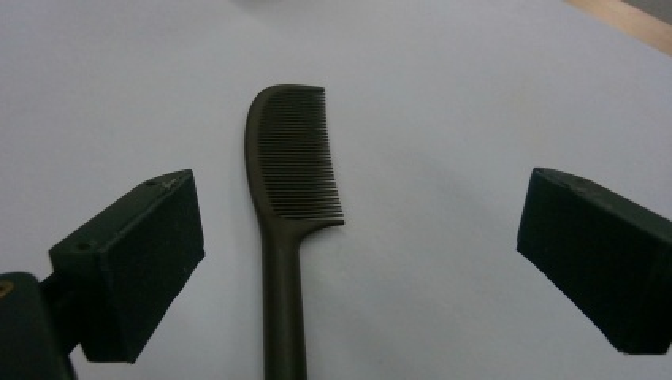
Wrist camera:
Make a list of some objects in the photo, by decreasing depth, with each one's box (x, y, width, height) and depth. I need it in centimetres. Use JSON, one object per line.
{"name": "black comb", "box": [246, 84, 98, 296], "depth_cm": 20.2}
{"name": "black comb", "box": [518, 168, 154, 185], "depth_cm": 8.6}

